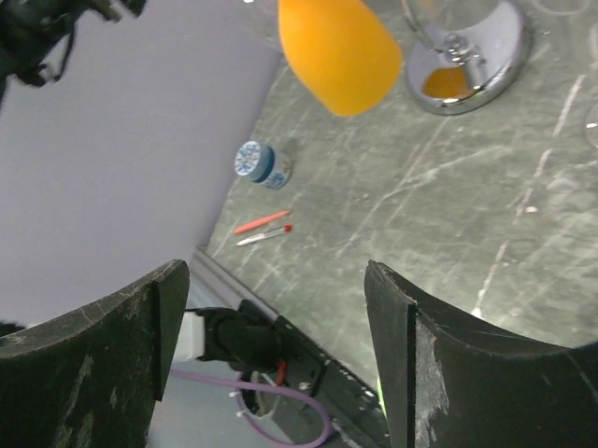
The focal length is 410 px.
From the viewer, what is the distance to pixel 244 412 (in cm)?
60.7

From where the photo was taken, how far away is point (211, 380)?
0.666m

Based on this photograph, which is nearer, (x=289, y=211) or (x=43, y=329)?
(x=43, y=329)

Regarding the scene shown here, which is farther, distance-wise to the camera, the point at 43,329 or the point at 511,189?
the point at 511,189

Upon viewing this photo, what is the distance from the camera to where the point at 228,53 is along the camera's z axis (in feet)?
2.340

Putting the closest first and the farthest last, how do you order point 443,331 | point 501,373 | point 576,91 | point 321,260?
point 501,373 → point 443,331 → point 576,91 → point 321,260

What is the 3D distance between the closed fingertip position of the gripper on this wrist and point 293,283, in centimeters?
46.5

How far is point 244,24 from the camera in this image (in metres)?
0.715

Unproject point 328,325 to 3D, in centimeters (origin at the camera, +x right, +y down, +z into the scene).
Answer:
(3.9, 13.6, 54.7)

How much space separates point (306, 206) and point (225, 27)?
13.79 inches

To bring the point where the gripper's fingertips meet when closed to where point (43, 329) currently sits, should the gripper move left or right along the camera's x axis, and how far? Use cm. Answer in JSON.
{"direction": "left", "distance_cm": 4.5}

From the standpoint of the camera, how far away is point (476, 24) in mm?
475

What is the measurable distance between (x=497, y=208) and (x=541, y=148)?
0.073 meters

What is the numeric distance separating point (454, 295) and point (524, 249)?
0.277ft

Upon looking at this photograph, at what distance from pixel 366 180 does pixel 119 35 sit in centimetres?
43.0

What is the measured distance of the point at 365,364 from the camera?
494 millimetres

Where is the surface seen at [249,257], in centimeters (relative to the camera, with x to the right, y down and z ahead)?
(-8.5, 5.7, 69.4)

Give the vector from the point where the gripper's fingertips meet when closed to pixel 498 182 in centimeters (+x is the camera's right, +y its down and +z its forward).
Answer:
(22.2, -6.2, 28.6)

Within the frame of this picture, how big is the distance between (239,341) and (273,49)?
1.778 ft

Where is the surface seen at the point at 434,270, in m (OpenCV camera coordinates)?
(0.154, 0.052, 0.462)

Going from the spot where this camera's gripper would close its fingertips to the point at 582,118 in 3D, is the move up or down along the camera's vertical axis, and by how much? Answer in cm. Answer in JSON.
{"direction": "up", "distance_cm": 12.1}

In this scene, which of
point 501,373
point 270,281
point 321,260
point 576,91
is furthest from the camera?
point 270,281

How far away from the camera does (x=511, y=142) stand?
1.429 ft

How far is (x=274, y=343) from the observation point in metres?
0.566

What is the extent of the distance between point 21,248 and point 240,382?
0.394m

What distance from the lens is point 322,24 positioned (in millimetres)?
298
